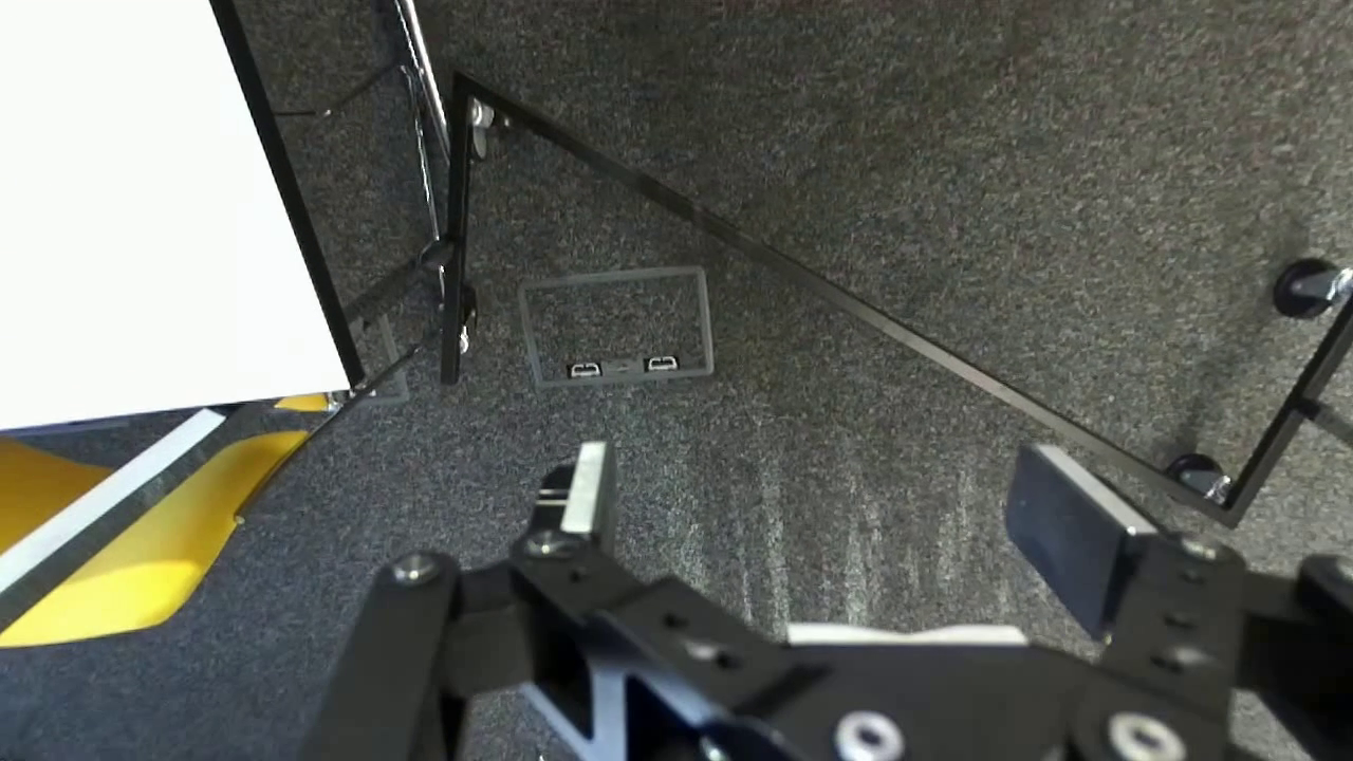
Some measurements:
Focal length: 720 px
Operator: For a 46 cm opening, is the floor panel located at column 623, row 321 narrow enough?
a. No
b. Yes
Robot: b
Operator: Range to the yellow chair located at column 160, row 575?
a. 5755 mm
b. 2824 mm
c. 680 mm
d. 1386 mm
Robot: c
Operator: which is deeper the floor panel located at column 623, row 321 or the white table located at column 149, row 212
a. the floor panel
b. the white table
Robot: a
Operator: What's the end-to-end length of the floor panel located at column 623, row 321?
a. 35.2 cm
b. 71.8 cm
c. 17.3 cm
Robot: a
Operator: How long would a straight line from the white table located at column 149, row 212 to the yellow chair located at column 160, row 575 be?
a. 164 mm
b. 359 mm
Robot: b
